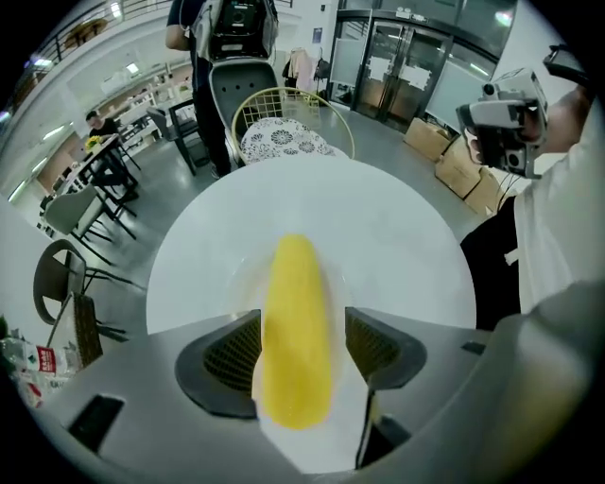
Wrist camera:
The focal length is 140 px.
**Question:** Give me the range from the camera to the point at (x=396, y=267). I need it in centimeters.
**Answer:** 17.4 centimeters

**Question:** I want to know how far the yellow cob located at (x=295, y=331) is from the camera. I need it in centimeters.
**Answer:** 10.3 centimeters

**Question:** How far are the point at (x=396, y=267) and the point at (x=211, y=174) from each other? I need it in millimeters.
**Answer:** 1719 millimeters

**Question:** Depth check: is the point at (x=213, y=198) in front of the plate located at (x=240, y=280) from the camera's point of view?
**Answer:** No

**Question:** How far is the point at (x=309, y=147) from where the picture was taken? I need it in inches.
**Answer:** 23.7 inches

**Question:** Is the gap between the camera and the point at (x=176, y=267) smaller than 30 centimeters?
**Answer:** Yes

